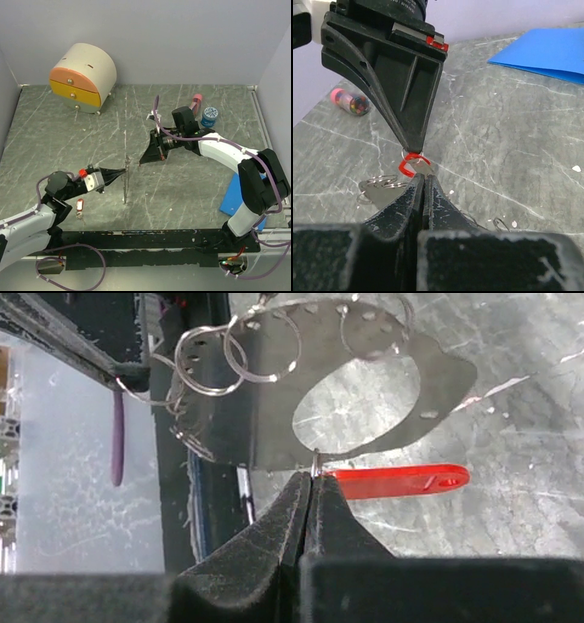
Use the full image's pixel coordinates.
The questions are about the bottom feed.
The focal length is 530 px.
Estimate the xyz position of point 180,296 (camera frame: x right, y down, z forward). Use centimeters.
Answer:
(-10.2, -14.8, 48.2)

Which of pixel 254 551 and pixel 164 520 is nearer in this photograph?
pixel 254 551

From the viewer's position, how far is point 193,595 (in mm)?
41

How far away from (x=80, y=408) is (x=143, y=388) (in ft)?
1.70

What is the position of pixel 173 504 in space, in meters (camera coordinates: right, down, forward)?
(-0.101, 0.039, 0.467)

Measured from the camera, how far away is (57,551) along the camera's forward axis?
64.7 cm

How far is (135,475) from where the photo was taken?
526 millimetres

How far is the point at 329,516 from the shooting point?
0.354 feet

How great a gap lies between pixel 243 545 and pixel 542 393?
0.20 m

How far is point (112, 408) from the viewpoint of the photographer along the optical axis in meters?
0.59

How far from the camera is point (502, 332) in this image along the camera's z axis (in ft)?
0.86

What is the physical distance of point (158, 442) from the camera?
1.642 feet

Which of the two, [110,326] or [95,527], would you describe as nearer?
[110,326]

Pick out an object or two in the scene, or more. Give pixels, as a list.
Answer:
- keyring (255, 423)
- held key (394, 480)

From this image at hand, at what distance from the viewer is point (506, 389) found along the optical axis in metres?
0.26

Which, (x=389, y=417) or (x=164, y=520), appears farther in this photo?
(x=164, y=520)

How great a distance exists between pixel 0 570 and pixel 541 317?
0.80 m

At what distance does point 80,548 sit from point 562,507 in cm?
51.2
